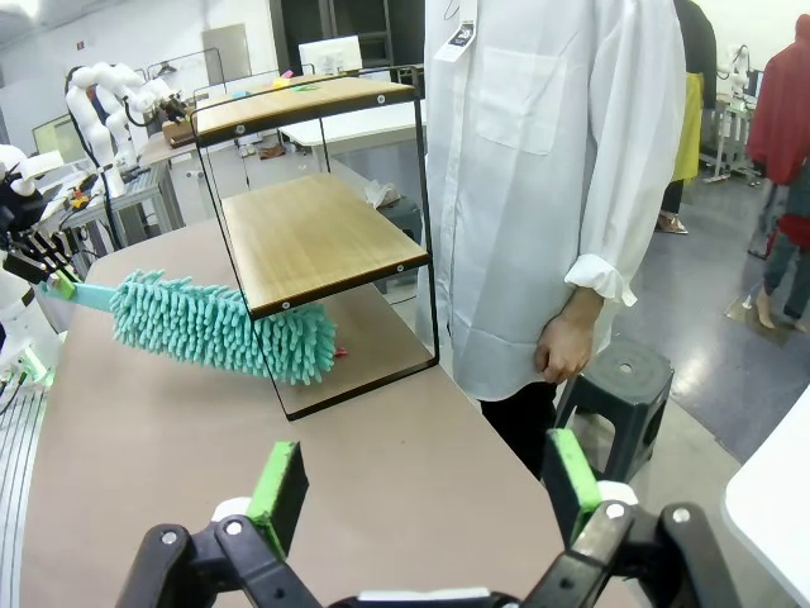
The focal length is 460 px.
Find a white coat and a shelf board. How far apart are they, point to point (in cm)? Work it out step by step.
White coat: pixel (554, 119), depth ≈ 51.3 cm
Shelf board: pixel (308, 241), depth ≈ 55.3 cm
Offset across the image ≈ 34.3 cm
Depth offset = 55.3 - 51.3 = 4.0 cm
Total distance = √(offset across the image² + depth offset²) = √(34.3² + 4.0²) = 34.5 cm
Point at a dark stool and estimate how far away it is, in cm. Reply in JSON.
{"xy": [625, 383], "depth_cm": 110.9}
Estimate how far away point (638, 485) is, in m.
1.214
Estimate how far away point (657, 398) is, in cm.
106.6
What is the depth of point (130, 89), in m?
1.964
